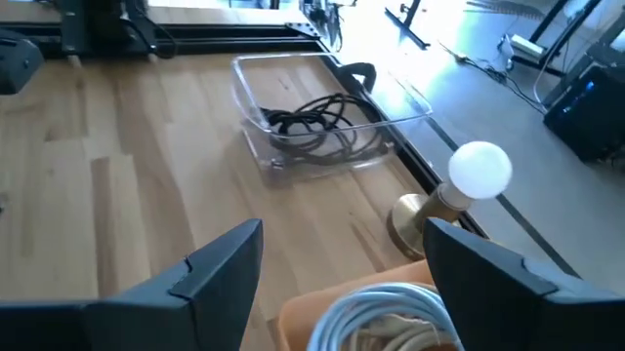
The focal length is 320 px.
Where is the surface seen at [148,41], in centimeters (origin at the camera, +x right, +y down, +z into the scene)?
(-27.9, -22.2, 51.3)

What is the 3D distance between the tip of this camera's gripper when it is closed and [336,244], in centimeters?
27.2

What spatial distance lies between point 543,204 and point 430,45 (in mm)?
1849

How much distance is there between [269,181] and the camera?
41.3 cm

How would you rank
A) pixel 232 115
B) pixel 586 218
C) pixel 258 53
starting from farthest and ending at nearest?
pixel 586 218 > pixel 258 53 > pixel 232 115

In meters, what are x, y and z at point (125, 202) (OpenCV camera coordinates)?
(-0.214, 0.029, 0.347)

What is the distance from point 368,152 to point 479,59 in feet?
10.30

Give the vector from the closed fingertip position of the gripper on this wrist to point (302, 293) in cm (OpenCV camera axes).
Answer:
(-2.8, 10.3, 21.7)

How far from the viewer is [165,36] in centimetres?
54.5

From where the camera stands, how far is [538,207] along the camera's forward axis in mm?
1850

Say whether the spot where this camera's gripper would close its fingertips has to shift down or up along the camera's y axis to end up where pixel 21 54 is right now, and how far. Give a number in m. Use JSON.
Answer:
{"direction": "up", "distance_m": 0.117}

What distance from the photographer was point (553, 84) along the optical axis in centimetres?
290.1

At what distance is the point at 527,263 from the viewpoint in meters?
0.07

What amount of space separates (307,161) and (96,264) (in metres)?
0.25

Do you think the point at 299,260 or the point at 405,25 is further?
the point at 405,25

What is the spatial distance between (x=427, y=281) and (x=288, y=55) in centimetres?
49.9

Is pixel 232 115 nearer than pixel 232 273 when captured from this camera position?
No

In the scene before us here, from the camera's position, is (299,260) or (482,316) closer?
(482,316)

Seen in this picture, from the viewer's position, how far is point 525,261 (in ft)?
0.24

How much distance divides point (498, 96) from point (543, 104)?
437mm

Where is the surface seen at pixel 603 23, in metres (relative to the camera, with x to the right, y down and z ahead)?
(2.386, -1.285, 2.634)

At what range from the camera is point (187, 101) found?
476mm

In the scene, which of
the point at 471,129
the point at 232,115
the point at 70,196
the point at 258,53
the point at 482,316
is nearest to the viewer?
the point at 482,316

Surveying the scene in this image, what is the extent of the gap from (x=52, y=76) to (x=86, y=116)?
0.337ft

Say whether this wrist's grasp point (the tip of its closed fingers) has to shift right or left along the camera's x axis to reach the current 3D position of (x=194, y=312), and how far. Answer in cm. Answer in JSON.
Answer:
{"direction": "left", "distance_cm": 3.4}

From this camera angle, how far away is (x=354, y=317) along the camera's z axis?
0.872ft

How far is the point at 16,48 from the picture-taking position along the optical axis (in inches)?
9.79
